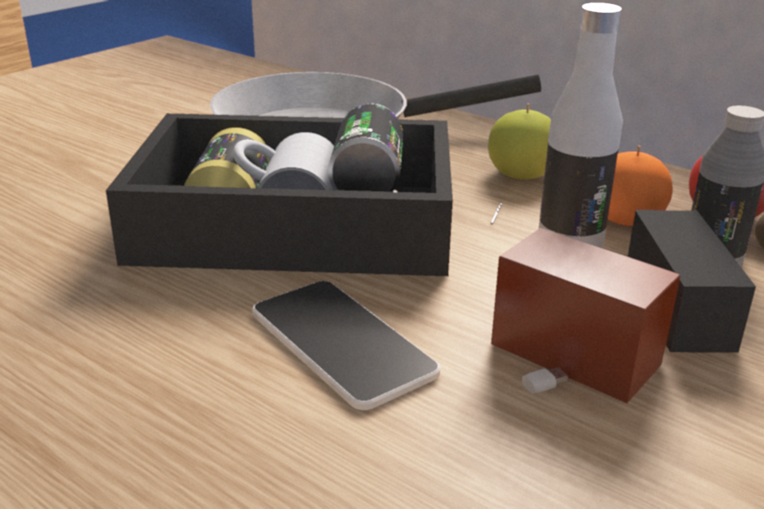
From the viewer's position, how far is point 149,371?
630 mm

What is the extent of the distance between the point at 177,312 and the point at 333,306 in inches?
5.07

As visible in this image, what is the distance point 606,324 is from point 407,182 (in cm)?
37.6

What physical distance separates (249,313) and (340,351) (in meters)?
0.101

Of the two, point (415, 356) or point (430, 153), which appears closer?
point (415, 356)

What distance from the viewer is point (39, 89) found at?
3.967ft

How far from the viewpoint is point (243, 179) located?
797 millimetres

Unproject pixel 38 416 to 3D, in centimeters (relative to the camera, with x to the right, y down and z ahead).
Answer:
(-23.7, 11.2, 58.4)

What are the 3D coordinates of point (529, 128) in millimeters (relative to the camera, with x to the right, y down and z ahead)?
(158, -135, 904)

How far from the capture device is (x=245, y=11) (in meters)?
5.279

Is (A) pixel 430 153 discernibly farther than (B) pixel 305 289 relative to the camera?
Yes

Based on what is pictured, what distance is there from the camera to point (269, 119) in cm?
89.3

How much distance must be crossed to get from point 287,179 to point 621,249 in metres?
0.342

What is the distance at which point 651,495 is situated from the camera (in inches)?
20.67

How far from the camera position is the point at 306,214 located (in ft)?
2.410

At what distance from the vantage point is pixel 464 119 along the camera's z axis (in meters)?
1.121

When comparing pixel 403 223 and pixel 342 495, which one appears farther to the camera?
pixel 403 223
